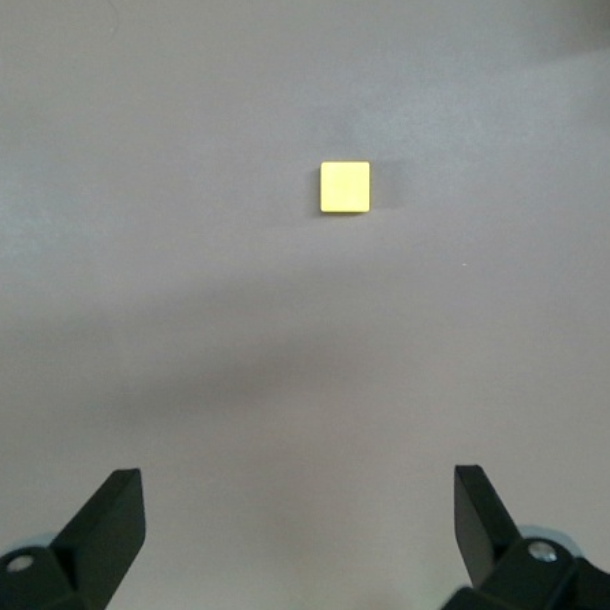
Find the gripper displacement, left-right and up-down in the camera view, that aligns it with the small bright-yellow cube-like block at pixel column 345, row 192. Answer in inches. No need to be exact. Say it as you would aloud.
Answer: Right one inch, up four inches.
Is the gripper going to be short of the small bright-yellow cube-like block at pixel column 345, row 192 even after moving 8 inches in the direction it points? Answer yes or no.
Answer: Yes.
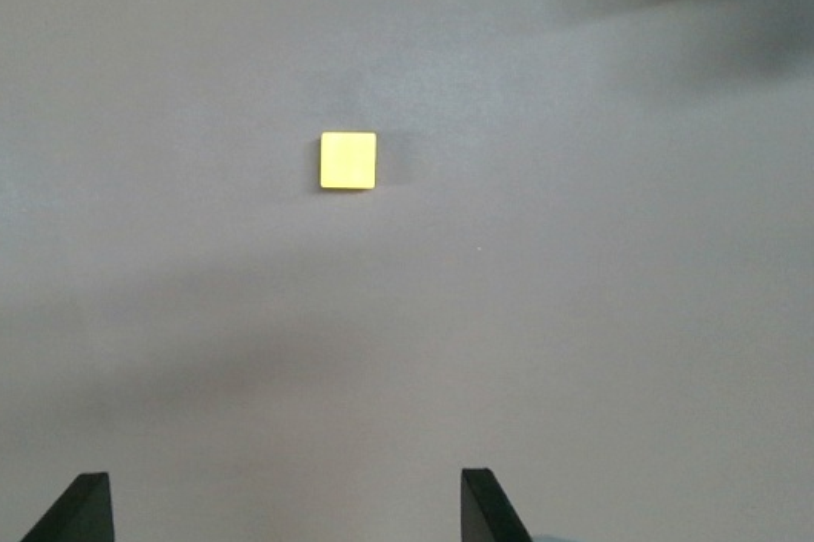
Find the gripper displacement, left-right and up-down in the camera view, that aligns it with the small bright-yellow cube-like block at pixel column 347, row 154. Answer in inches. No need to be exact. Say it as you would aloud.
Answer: Right one inch, up five inches.
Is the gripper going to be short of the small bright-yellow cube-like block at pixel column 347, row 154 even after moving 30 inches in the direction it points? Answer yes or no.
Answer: No.
